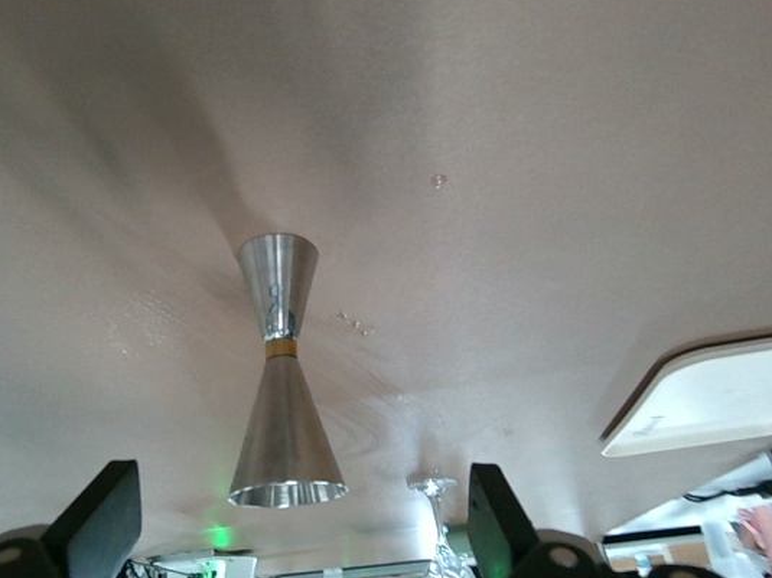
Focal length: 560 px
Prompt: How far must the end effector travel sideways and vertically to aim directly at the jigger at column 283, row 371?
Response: Slide 1.4 cm left and 1.8 cm up.

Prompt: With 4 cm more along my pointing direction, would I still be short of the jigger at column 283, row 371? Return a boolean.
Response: true

